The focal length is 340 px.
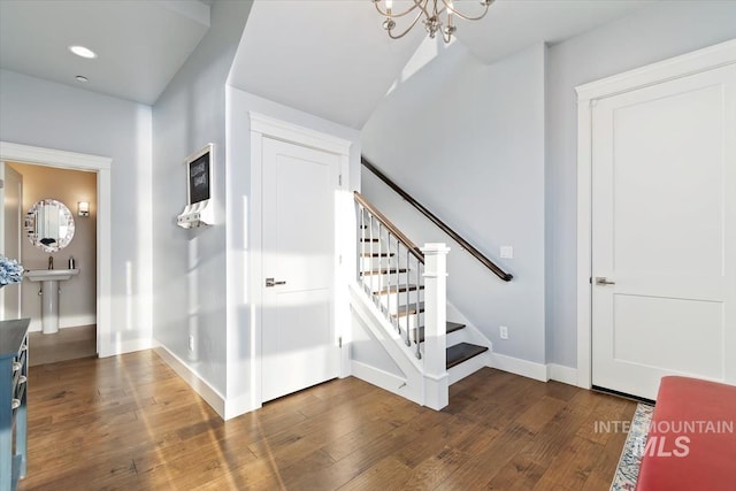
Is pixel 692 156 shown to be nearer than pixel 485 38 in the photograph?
Yes

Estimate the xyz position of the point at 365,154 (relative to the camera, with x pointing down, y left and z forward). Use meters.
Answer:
(-1.27, 0.04, 4.82)

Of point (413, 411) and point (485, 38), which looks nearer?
point (413, 411)

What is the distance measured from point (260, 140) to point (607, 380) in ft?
10.9

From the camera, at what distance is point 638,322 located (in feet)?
8.71

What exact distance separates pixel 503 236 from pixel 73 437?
11.8 feet

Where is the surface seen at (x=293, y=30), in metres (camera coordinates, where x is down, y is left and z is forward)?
(-1.43, 0.49, 2.28)

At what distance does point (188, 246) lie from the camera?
10.1 ft

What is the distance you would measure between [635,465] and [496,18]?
126 inches

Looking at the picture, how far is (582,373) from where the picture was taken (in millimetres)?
2881

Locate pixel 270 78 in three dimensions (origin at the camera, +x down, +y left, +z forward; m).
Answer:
(-1.20, 0.70, 2.48)

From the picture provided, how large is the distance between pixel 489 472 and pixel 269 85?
282cm

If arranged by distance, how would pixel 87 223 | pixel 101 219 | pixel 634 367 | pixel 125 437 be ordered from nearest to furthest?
pixel 125 437 → pixel 634 367 → pixel 101 219 → pixel 87 223

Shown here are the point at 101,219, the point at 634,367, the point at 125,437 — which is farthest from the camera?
the point at 101,219

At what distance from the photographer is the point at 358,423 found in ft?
7.54

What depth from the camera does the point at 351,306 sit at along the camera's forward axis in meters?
3.13

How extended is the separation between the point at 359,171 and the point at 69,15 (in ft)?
8.09

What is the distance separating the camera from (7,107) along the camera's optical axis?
10.8 feet

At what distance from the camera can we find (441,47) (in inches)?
156

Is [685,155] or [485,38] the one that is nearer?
[685,155]

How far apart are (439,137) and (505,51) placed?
39.5 inches

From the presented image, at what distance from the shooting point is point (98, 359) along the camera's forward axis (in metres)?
3.67

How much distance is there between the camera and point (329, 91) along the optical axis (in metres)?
2.78
